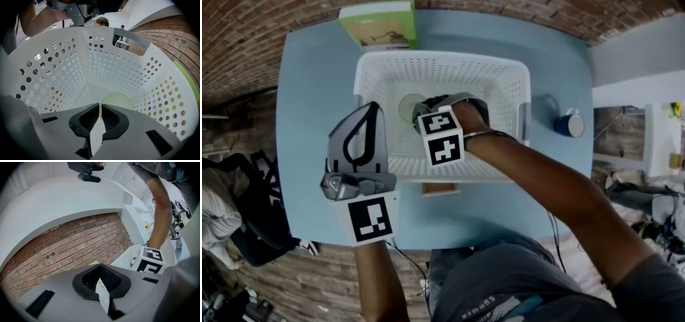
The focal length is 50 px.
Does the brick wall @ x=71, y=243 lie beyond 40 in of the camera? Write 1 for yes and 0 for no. 0
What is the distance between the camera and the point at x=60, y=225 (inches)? 16.1
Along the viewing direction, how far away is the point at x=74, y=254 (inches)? 16.7
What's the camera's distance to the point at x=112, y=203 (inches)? 22.2
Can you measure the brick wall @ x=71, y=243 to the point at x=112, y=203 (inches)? 29.0
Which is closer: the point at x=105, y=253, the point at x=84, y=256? point at x=84, y=256
